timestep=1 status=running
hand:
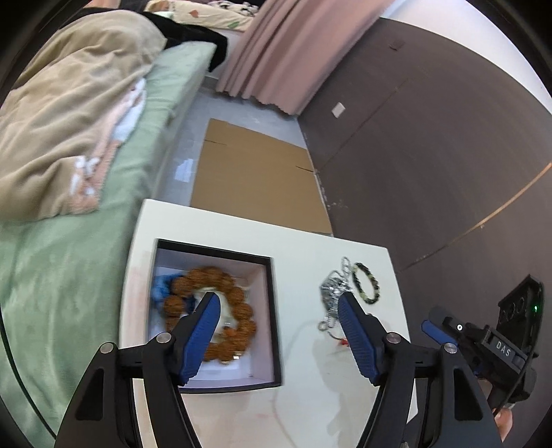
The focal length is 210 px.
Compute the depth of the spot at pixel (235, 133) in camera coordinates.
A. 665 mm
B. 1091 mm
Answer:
B
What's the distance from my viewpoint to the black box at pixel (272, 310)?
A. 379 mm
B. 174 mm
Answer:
B
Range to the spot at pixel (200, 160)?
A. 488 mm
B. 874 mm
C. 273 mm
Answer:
B
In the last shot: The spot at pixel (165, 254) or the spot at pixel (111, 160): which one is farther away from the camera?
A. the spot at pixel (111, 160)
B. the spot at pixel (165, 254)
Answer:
A
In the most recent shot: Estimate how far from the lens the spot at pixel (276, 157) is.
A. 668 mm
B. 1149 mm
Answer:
B
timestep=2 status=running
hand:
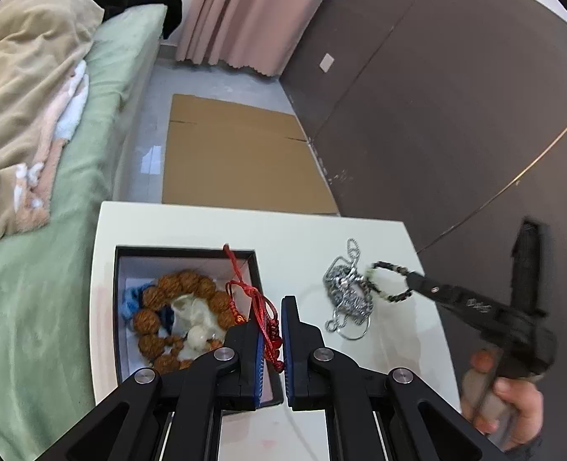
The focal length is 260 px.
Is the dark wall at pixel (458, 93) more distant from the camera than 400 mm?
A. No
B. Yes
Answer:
B
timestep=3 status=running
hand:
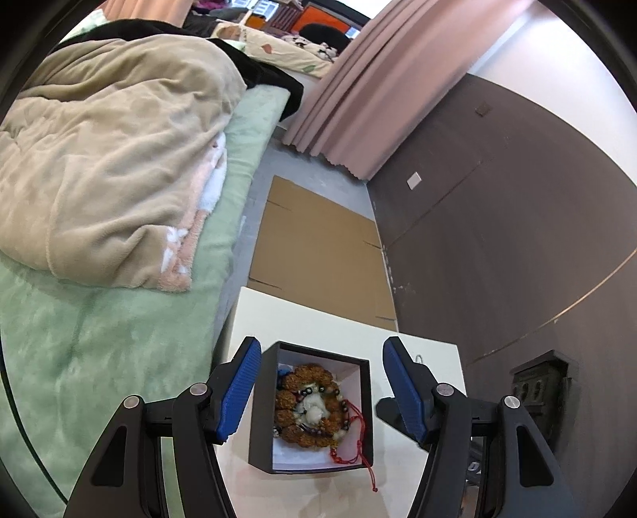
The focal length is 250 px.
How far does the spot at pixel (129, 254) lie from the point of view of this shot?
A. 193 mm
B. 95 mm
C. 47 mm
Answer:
A
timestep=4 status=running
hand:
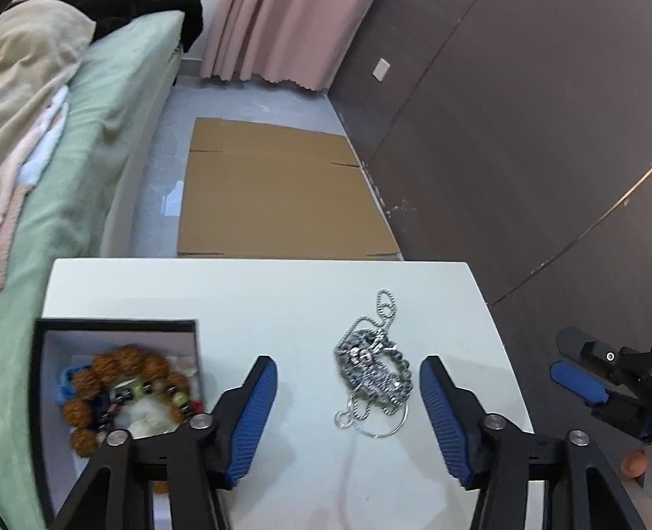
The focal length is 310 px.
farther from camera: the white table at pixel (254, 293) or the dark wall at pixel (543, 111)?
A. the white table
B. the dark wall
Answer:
B
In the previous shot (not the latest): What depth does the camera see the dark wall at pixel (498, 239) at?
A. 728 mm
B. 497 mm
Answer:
A
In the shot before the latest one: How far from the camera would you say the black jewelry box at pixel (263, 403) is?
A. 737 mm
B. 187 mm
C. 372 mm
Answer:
B
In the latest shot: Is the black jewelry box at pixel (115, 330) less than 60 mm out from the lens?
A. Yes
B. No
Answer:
B
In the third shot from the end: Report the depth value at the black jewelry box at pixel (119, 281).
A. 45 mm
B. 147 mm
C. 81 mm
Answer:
B
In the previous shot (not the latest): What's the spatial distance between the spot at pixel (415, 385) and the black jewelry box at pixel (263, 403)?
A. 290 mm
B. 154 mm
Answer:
B
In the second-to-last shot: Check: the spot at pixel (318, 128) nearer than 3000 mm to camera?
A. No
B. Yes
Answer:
B
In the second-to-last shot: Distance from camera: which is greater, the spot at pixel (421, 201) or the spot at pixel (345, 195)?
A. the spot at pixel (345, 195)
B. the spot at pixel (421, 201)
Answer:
A
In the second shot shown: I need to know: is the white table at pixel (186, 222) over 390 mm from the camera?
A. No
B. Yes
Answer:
A
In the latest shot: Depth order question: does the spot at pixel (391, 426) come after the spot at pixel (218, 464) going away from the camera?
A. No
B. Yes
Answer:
B
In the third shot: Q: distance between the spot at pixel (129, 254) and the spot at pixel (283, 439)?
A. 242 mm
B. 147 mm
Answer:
A
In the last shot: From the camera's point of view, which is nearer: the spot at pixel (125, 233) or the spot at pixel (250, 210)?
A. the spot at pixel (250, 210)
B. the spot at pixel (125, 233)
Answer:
B
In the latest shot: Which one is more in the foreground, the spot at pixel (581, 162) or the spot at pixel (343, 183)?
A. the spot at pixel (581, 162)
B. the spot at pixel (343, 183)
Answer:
A
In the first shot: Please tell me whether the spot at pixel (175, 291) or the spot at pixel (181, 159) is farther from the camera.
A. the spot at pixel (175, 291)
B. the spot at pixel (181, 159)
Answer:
B
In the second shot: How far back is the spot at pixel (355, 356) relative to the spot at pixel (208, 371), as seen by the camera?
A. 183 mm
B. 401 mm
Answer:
A
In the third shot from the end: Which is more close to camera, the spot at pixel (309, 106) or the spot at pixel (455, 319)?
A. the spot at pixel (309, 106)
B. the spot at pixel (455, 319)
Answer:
B
